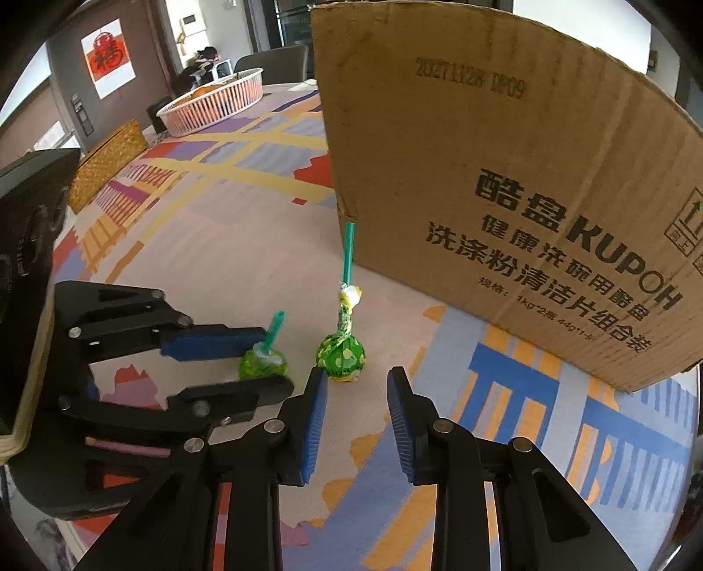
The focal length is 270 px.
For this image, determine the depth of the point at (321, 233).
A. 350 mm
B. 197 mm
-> B.
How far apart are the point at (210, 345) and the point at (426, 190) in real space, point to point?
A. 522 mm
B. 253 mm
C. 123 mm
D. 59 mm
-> C.
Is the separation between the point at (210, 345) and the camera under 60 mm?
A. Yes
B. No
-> B.
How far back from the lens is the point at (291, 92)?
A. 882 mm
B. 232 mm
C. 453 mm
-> C.
